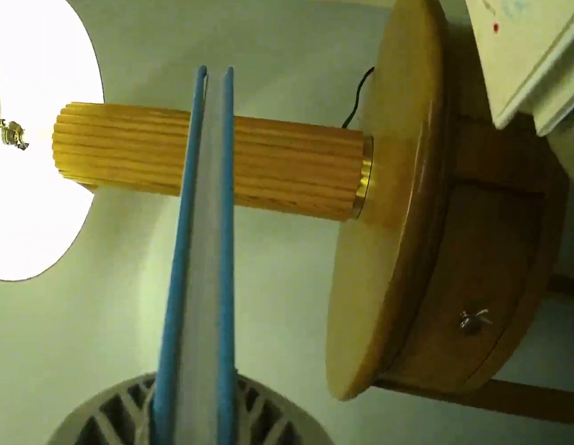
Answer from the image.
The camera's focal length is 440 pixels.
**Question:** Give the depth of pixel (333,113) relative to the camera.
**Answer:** ~110.6 centimetres

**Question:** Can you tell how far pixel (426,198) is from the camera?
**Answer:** ~34.6 centimetres

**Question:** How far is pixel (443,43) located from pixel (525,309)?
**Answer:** ~22.6 centimetres

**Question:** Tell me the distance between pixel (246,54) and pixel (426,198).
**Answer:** ~97.3 centimetres

